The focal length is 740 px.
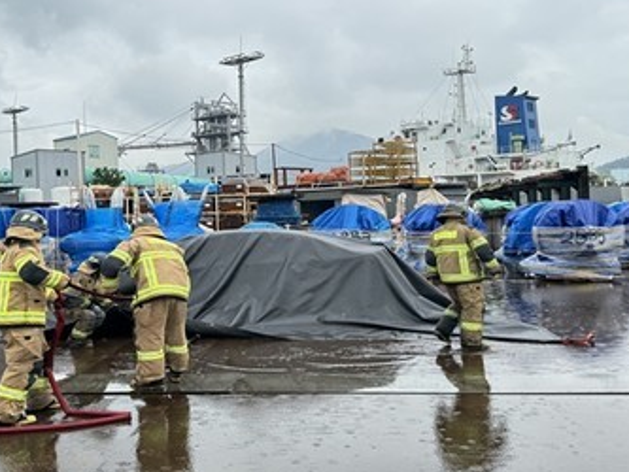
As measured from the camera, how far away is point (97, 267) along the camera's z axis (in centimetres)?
648

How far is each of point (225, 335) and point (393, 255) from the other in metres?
2.32

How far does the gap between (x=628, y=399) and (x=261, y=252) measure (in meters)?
4.39

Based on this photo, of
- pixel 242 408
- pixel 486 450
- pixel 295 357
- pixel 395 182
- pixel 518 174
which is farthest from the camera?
pixel 518 174

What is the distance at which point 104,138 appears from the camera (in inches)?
3014

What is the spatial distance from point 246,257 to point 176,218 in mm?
3836

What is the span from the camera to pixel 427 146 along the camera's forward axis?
4387 centimetres

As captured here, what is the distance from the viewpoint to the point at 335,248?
8850 millimetres

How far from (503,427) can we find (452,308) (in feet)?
9.77

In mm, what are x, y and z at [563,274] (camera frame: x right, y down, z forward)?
(4542, 701, 13962)

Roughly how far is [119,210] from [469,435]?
981 centimetres

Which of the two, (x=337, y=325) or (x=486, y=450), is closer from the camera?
(x=486, y=450)

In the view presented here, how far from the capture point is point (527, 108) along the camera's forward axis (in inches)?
1842

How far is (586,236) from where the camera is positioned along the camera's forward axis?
13.9m

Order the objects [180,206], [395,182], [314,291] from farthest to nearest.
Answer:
[395,182] > [180,206] > [314,291]

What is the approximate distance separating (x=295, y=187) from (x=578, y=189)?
11.8m

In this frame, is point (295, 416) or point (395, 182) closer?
point (295, 416)

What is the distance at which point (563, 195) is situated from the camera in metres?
22.2

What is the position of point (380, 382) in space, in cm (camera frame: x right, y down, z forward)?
(54, 121, 622)

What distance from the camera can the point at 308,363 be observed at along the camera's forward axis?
277 inches

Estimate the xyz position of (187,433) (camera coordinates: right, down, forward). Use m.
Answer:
(-0.84, 1.30, 4.86)

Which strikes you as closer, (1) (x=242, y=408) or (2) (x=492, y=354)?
(1) (x=242, y=408)

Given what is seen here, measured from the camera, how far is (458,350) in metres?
7.61
